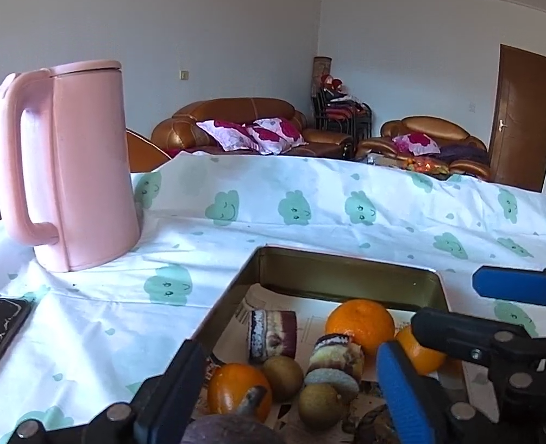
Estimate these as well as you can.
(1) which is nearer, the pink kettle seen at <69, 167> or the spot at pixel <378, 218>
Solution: The pink kettle seen at <69, 167>, it seems.
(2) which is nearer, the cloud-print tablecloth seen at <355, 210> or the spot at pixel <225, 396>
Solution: The spot at pixel <225, 396>, it seems.
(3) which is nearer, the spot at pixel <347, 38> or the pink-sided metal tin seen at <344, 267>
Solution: The pink-sided metal tin seen at <344, 267>, it seems.
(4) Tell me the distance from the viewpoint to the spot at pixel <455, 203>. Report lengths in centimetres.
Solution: Looks like 45.5 cm.
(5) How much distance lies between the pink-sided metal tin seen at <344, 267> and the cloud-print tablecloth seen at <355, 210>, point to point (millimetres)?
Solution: approx 205 mm
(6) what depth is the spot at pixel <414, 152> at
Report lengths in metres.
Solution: It's 3.255 m away.
